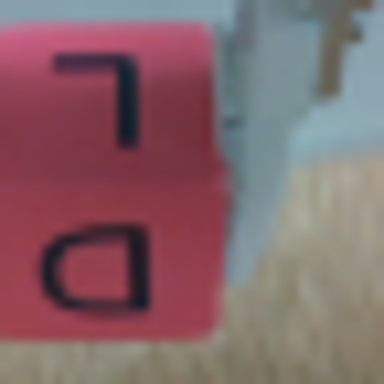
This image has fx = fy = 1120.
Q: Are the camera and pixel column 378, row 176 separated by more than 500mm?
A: No.
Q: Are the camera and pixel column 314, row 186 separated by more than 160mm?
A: Yes.
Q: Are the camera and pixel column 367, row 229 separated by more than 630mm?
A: No.
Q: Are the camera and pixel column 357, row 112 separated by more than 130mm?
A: Yes.
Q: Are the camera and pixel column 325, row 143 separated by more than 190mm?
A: Yes.
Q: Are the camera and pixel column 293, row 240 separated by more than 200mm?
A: Yes.
